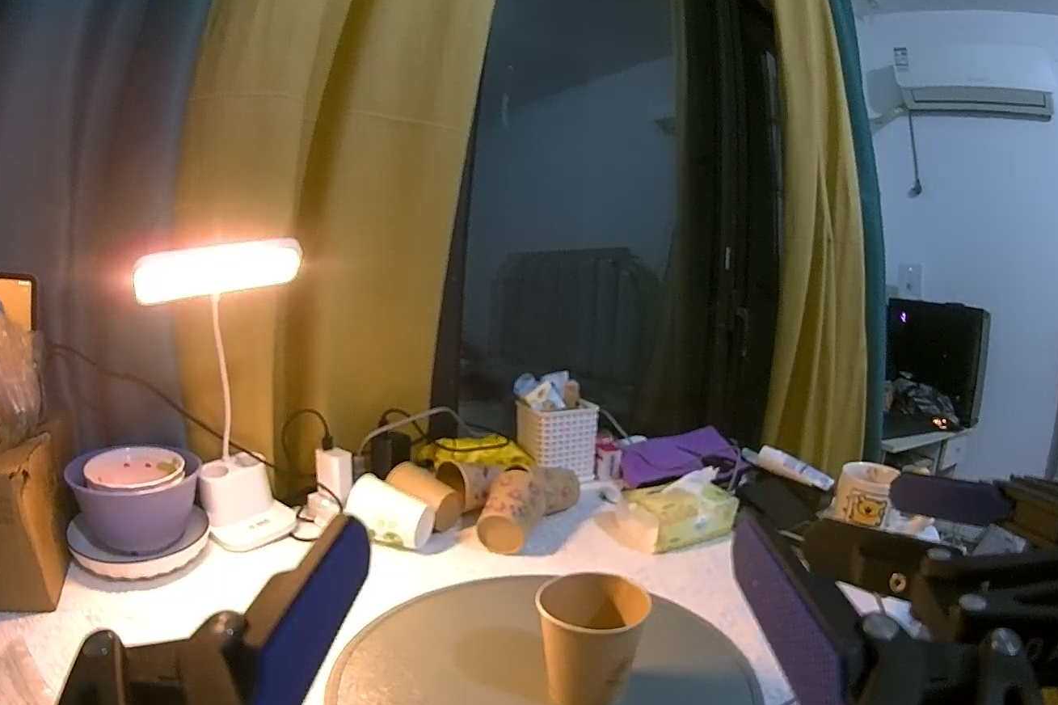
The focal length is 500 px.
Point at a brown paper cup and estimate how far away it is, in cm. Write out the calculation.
Position in the image: (409, 478)
Edge pixels: (399, 464), (455, 521)
Size in the image = √((455 − 399)² + (521 − 464)²) = 80 px
Physical size ≈ 9.6 cm
Depth = focal length × physical size ÷ size in the image = 500 × 9.6 ÷ 80 = 60.0 cm
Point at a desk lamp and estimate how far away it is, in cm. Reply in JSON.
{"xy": [247, 517], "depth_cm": 47.4}
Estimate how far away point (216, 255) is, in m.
0.324
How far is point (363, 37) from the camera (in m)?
0.462
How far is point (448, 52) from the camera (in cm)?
51.4
